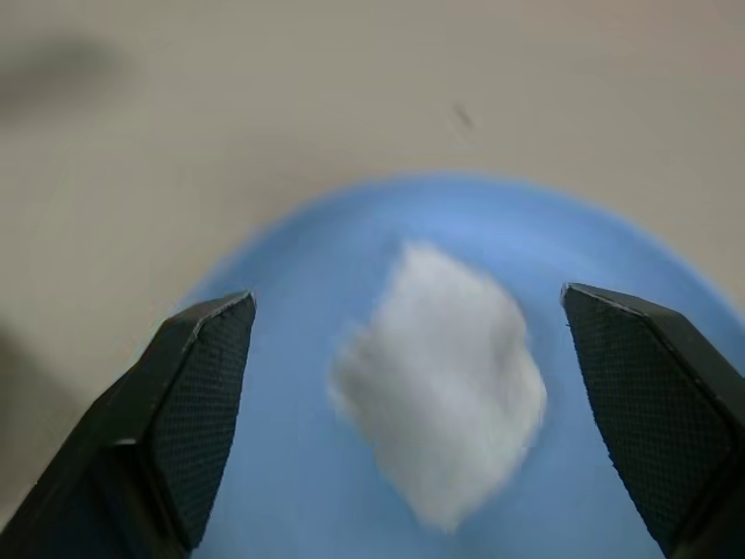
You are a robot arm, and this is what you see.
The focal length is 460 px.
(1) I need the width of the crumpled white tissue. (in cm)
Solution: About 5.8cm.
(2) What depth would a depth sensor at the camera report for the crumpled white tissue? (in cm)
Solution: About 12.4cm.
